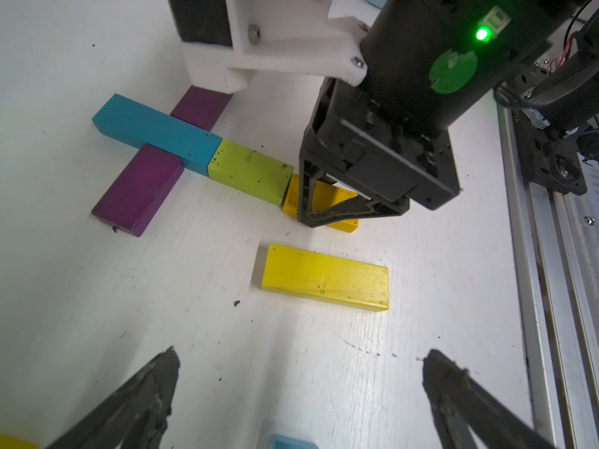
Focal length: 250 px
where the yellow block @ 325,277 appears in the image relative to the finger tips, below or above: Above.
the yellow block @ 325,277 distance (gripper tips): 8.3 centimeters.
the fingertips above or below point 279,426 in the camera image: Above.
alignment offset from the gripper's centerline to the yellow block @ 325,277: 1.8 centimeters right, 2.4 centimeters down.
